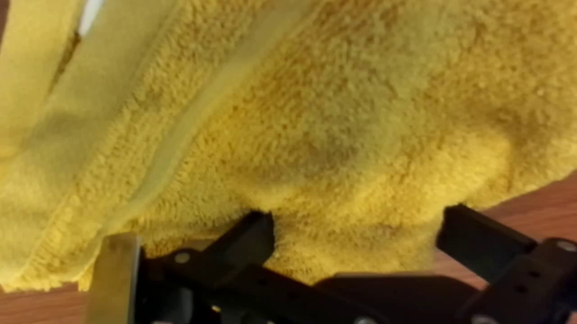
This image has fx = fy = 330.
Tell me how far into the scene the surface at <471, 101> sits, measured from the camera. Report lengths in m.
0.119 m
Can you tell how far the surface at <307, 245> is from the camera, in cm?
13.7 cm
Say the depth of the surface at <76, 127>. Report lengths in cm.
11.5 cm
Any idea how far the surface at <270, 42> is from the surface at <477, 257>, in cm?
10.9 cm
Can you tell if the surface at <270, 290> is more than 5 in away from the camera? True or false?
false
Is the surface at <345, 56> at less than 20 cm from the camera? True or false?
true
